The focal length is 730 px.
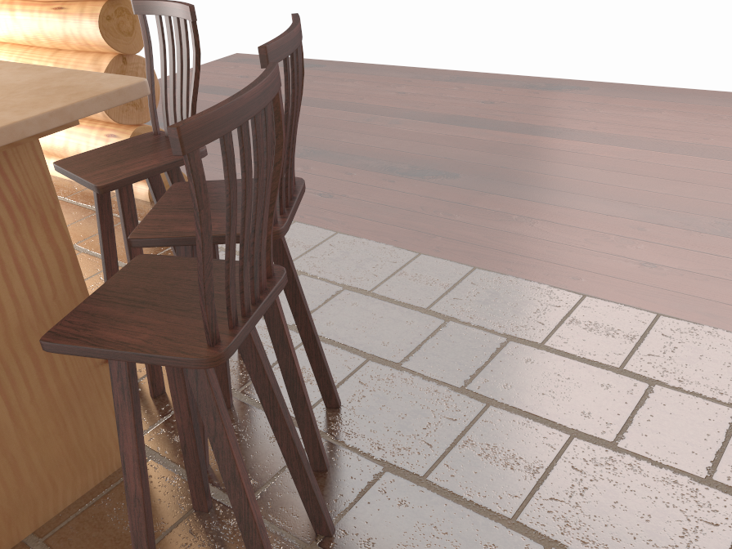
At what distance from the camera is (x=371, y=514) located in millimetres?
2117

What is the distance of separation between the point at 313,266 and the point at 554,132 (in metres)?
2.19

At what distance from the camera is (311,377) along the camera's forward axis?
2723mm

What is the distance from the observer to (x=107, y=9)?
3835mm

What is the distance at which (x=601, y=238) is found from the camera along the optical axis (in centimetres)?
347

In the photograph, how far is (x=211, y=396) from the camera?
1540mm

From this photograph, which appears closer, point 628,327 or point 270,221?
point 270,221

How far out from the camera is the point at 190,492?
7.02ft

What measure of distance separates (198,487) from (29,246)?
0.83 m

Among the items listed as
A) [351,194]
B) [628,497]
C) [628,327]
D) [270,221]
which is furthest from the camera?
[351,194]

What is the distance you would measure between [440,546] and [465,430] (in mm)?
477

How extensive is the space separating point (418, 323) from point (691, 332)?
40.7 inches

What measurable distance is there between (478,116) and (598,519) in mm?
3716

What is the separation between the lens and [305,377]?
2.73 meters

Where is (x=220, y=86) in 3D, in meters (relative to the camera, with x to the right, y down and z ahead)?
(-1.37, -1.77, 6.80)

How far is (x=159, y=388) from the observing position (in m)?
2.70

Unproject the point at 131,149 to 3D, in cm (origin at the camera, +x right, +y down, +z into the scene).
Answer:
(-84, -44, 257)

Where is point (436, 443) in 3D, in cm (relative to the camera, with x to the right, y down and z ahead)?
(23, 55, 235)

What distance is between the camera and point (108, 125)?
14.3ft

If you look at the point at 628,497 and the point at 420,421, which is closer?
the point at 628,497

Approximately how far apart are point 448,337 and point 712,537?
3.88 feet

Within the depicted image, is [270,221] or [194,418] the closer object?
[270,221]

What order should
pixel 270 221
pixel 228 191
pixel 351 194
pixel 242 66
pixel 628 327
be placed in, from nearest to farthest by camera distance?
pixel 228 191, pixel 270 221, pixel 628 327, pixel 351 194, pixel 242 66
